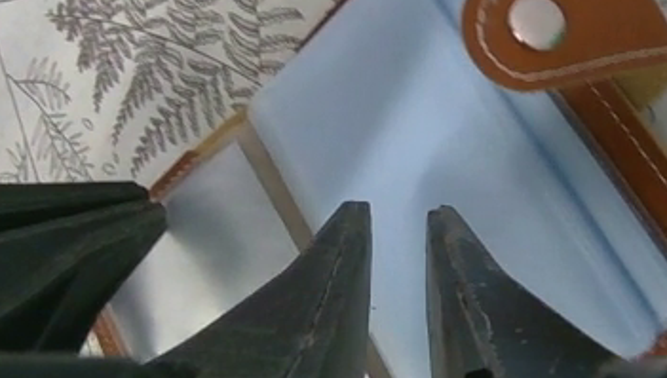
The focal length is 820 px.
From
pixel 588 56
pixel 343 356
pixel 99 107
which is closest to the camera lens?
pixel 343 356

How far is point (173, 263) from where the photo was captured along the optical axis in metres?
0.24

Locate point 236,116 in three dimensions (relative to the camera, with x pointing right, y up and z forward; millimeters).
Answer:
(-25, 20, 221)

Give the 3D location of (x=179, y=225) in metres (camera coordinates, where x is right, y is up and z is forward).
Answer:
(-0.042, -0.010, 0.235)

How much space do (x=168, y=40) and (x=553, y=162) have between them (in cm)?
12.6

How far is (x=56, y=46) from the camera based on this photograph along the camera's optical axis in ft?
0.87

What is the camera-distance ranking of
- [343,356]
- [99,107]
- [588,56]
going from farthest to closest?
[99,107]
[588,56]
[343,356]

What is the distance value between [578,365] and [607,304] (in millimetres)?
83

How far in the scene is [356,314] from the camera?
11.2 cm

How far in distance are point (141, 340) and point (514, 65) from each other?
0.16 m

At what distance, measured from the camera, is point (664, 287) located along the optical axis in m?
0.15

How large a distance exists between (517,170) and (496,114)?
1.2 centimetres

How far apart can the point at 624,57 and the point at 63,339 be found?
139 mm

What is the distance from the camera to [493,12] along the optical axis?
0.13 meters

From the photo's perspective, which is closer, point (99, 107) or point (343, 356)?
point (343, 356)

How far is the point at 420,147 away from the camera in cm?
17.3

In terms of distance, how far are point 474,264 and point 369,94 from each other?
76mm

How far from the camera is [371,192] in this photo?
0.18 m

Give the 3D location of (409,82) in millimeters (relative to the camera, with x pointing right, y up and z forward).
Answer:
(16, 23, 173)

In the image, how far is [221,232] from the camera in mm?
226

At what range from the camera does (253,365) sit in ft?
0.26

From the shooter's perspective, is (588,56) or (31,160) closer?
(588,56)
